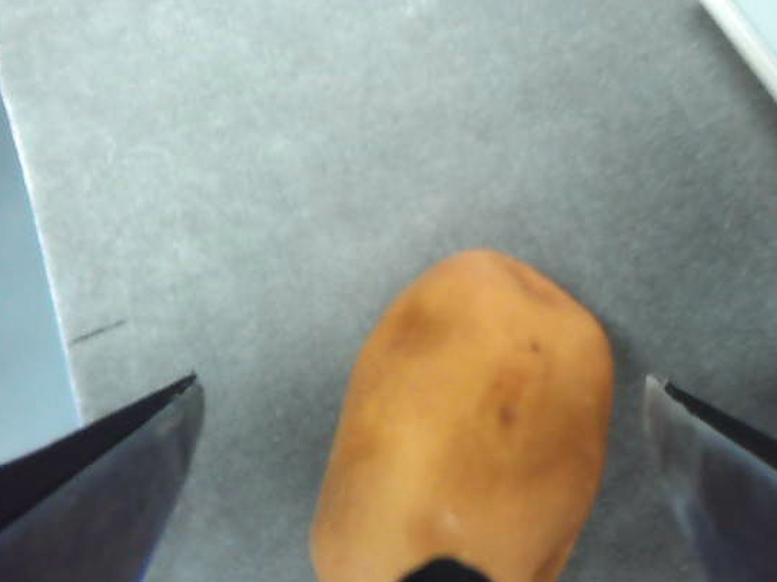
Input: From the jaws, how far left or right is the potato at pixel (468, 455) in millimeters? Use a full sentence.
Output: The lateral offset of the potato at pixel (468, 455) from the gripper fingertips is 6mm to the right.
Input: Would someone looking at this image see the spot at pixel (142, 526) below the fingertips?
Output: Yes.
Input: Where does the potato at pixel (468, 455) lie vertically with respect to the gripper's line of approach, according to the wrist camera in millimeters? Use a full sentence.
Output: In the gripper frame, the vertical correction needed to align with the potato at pixel (468, 455) is 5mm down.
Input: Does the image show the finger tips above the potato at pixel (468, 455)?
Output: Yes.
